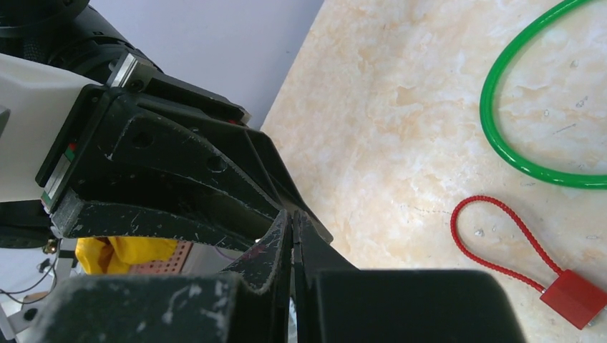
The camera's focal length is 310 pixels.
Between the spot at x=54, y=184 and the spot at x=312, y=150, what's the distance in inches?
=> 17.9
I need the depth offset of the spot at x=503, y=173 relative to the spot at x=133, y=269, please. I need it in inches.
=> -19.7
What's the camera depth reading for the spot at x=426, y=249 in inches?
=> 13.9
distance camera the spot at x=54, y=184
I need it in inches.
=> 4.8
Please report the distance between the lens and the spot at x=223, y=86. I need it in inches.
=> 27.0
